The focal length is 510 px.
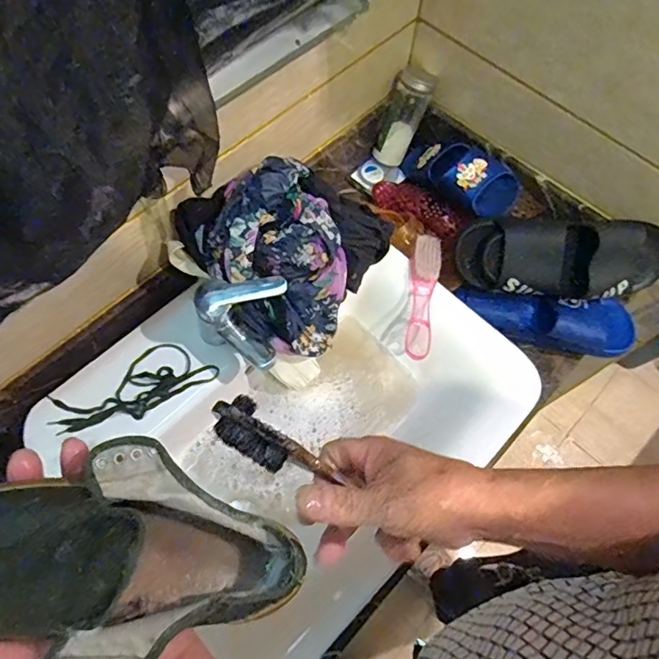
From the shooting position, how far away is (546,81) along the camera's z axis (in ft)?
2.384

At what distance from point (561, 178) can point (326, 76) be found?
405 mm

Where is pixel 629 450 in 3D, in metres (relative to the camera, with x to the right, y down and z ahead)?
(0.868, 0.352, 1.485)

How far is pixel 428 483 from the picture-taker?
353mm

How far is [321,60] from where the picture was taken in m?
0.707

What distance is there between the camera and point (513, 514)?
34.8 cm

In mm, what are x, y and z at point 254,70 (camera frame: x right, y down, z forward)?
(-87, -299, 592)

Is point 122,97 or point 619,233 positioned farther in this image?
point 619,233

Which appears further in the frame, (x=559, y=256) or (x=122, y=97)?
(x=559, y=256)

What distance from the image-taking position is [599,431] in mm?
1507

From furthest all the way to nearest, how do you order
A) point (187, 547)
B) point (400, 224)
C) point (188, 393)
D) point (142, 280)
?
point (400, 224) > point (142, 280) > point (188, 393) > point (187, 547)

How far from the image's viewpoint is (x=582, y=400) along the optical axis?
1.535 metres

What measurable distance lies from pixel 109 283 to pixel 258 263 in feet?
0.832

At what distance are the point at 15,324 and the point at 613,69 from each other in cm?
83.5

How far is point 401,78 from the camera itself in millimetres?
846

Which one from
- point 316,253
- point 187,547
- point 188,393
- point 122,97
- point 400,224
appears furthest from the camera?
point 400,224

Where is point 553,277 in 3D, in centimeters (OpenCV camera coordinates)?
(32.6, -7.5, 74.8)

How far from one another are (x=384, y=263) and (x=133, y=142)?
0.411 metres

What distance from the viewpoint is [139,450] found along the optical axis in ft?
1.144

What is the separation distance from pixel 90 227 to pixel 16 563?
0.305 meters

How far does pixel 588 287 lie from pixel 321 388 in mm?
420

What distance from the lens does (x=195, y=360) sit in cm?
68.3

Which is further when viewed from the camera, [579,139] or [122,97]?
[579,139]
